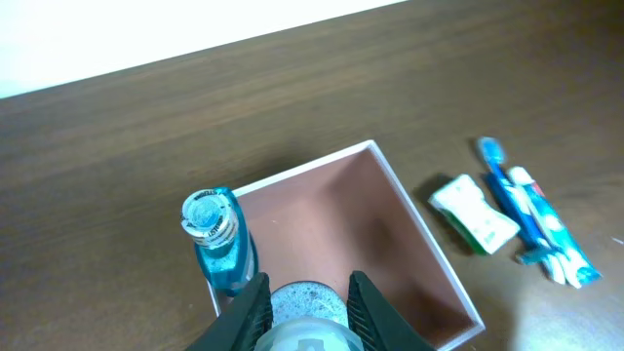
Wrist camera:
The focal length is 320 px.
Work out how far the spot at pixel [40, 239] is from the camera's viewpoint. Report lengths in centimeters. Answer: Estimated at 35.7 centimeters.
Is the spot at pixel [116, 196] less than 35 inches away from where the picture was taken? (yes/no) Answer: Yes
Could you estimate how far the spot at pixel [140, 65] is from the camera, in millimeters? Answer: Looks like 478 millimeters.
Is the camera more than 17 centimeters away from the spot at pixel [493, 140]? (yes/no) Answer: Yes
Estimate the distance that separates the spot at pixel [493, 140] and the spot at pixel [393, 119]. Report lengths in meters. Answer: The distance is about 0.137 meters.
